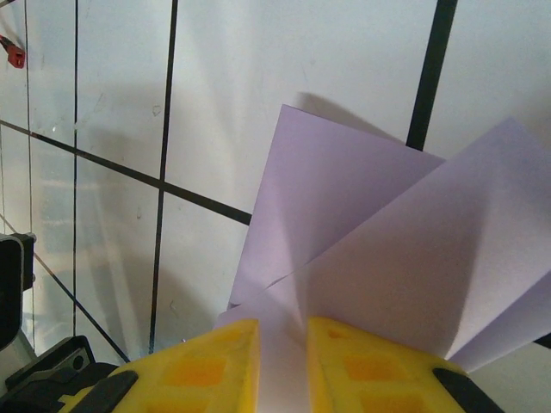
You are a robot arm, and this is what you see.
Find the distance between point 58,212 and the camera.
236 millimeters
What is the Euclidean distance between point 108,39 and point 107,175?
67 millimeters
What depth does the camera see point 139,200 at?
157 millimeters
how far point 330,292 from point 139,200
107 millimeters
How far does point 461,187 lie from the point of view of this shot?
66 millimeters
